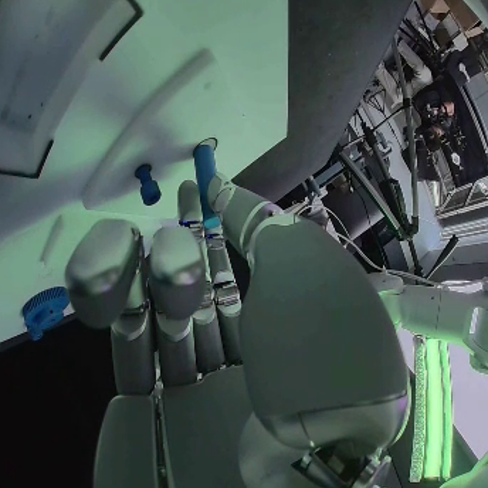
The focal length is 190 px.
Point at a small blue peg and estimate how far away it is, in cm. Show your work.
Pixel: (145, 183)
Endpoints: (141, 164), (154, 205)
Apparent span = √((154 - 141)² + (205 - 164)²) = 43 px
Actual span ≈ 2.6 cm
Depth = focal length · actual span / apparent span = 190 · 2.6 / 43 = 11.5 cm
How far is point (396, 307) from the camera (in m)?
0.357
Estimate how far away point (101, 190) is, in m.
0.104
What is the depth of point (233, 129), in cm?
15.4
